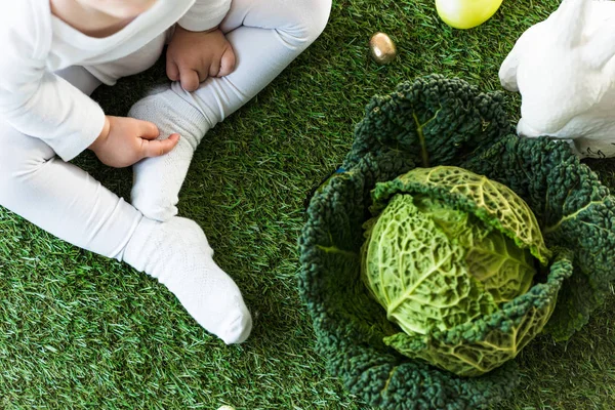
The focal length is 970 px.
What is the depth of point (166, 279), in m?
0.910
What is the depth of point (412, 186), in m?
0.791
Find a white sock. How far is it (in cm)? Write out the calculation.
Pixel: (171, 164)
Opposite edges: (154, 218), (175, 93)
Apparent size = sqrt((175 - 154)**2 + (218 - 93)**2) = 127 px
Actual size ~ 12.0 cm
Distance = focal length * actual size / apparent size = 970 * 12.0 / 127 = 91.7 cm
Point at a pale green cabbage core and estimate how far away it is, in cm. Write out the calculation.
Pixel: (441, 265)
Opposite edges: (363, 249), (531, 284)
Apparent size = sqrt((531 - 363)**2 + (284 - 249)**2) = 172 px
Actual size ~ 13.9 cm
Distance = focal length * actual size / apparent size = 970 * 13.9 / 172 = 78.4 cm
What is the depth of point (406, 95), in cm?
83.1
